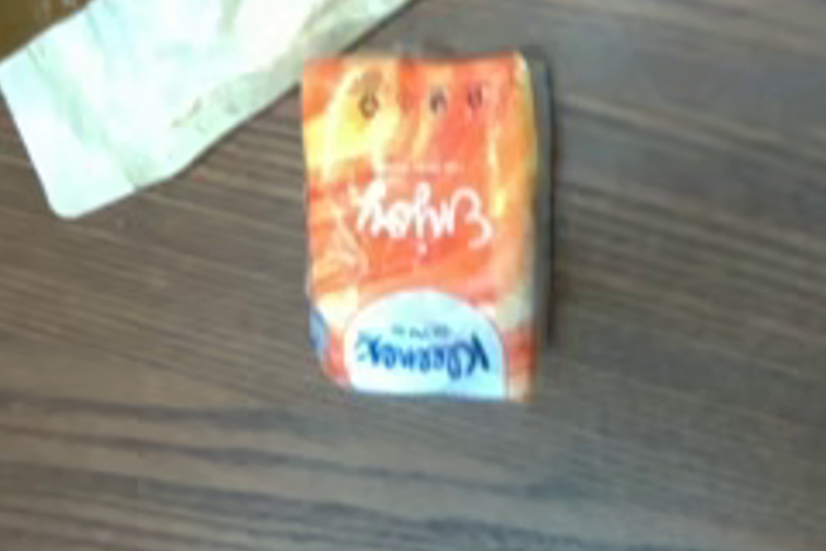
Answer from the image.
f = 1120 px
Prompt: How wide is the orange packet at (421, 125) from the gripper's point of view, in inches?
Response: Something like 2.1 inches.

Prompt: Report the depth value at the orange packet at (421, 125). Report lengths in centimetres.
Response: Roughly 23.9 centimetres.

